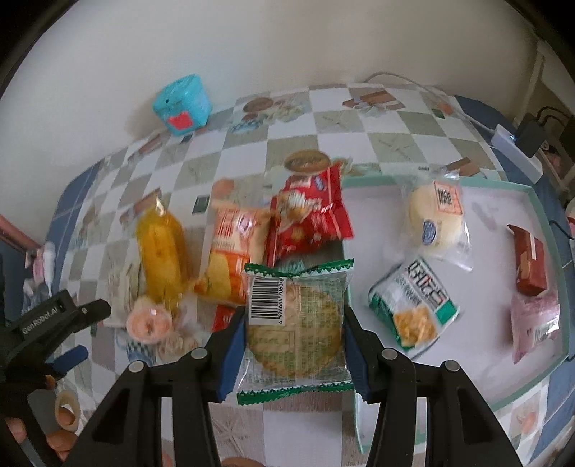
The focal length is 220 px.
Q1. Depth to the cracker packet at pixel <297, 323>, please.
a. 0.104 m
b. 0.051 m
A1. a

Q2. Is point <258, 428> less than 0.27 m away from where the picture was taken?
a. No
b. Yes
A2. b

Q3. So how far away from us is point <199, 359> in this picture?
a. 0.071 m
b. 0.109 m
A3. a

Q4. Work out how far point <187, 112> is from the camera's viewpoint.
a. 0.390 m
b. 0.273 m
A4. b

Q5. Is point <445, 232> nearer the camera than point <409, 394> is?
a. Yes
b. No
A5. b

